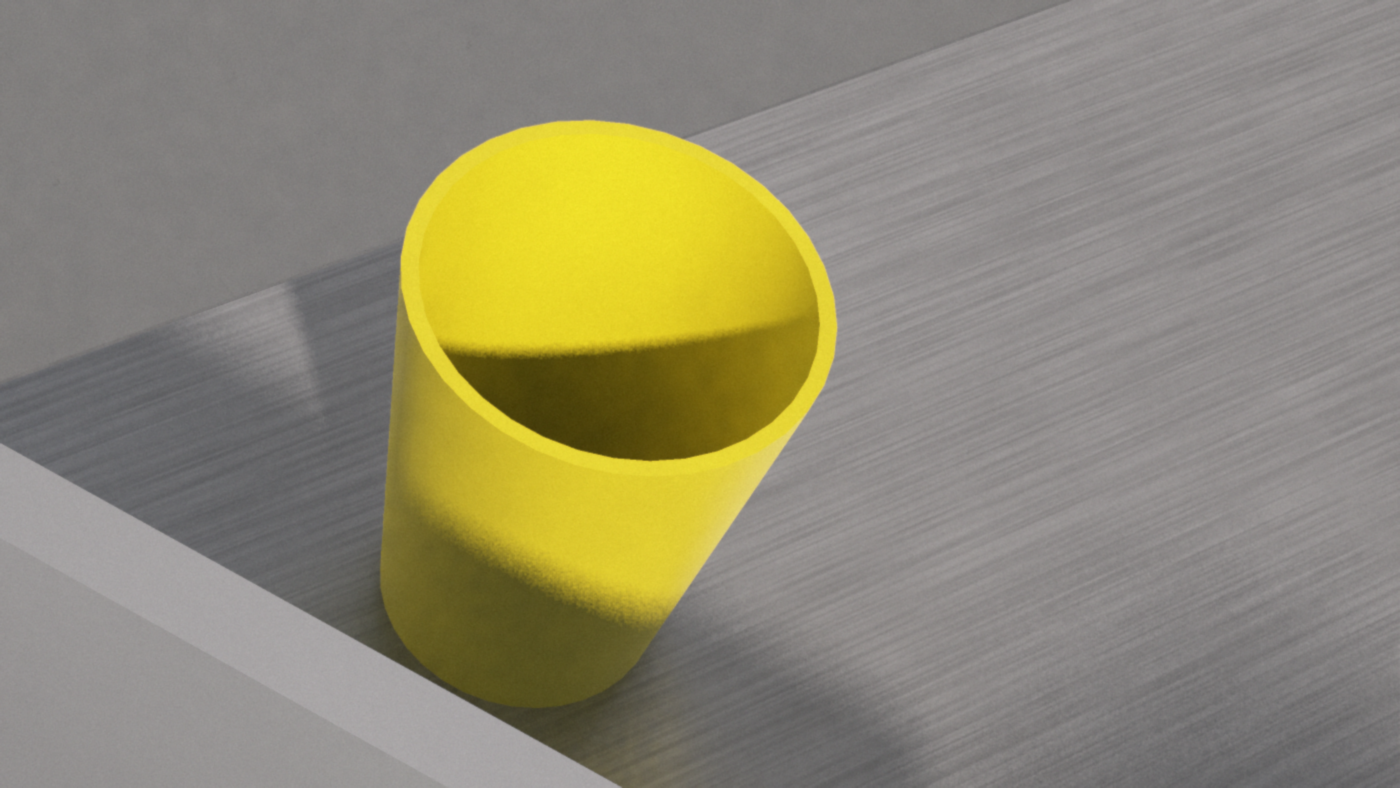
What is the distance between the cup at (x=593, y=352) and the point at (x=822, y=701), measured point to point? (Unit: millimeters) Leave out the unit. 78
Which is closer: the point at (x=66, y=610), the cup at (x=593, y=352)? point at (x=66, y=610)
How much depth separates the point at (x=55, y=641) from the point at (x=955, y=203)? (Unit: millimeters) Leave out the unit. 291
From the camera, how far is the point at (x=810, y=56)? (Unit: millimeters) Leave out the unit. 1841
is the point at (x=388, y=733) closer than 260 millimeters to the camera No
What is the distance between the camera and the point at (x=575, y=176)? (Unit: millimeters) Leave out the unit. 667
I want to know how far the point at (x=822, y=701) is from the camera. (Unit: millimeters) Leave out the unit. 712
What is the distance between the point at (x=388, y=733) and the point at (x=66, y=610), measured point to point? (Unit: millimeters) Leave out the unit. 46
